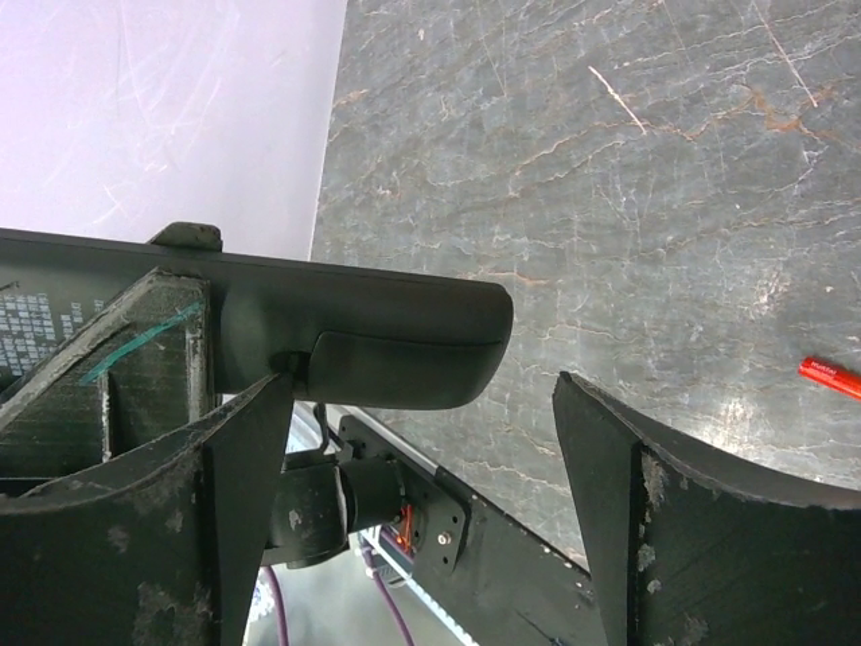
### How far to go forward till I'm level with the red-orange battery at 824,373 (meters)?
About 0.058 m, forward only.

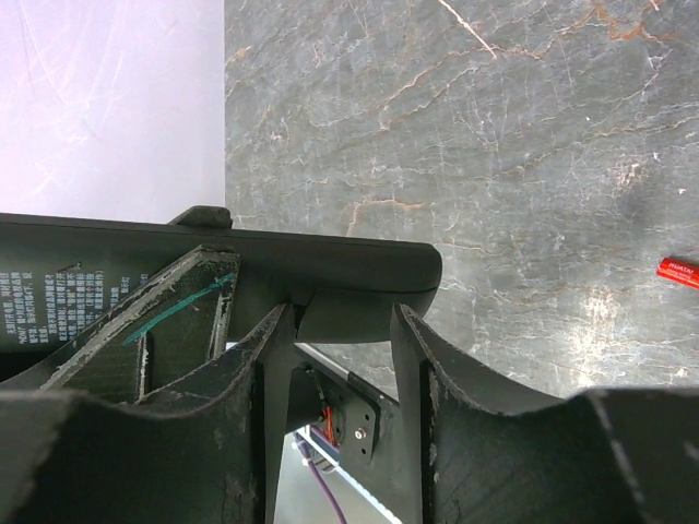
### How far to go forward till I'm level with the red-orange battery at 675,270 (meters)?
About 0.051 m, forward only.

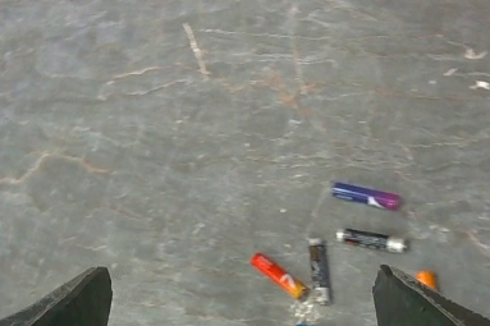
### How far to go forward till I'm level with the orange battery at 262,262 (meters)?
About 0.111 m, forward only.

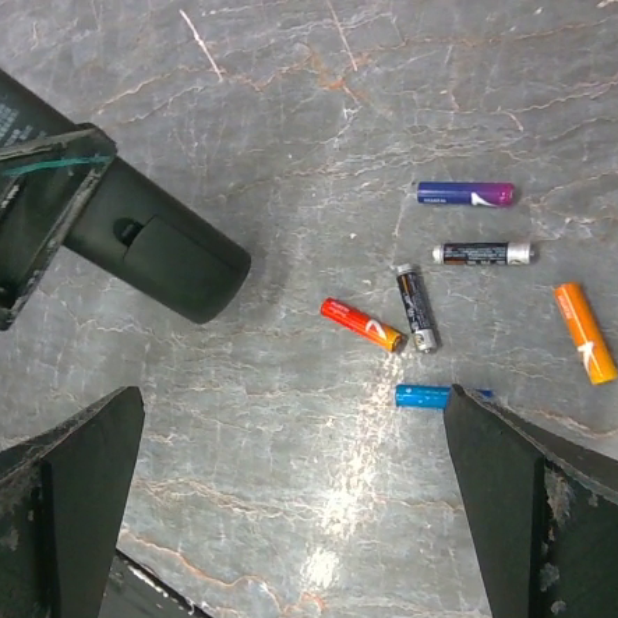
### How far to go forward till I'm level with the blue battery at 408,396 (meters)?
About 0.056 m, forward only.

